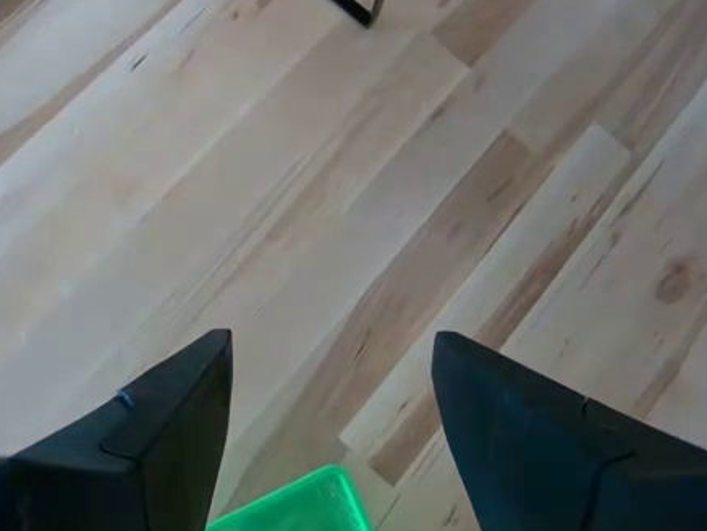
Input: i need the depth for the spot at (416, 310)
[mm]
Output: 342 millimeters
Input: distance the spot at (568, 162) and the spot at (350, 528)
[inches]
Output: 11.1 inches
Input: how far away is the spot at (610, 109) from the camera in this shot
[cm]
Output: 39.7 centimeters
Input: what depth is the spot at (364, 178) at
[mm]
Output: 352 millimeters
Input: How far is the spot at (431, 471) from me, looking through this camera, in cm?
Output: 32.6 centimeters
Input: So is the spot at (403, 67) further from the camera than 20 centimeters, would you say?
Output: yep
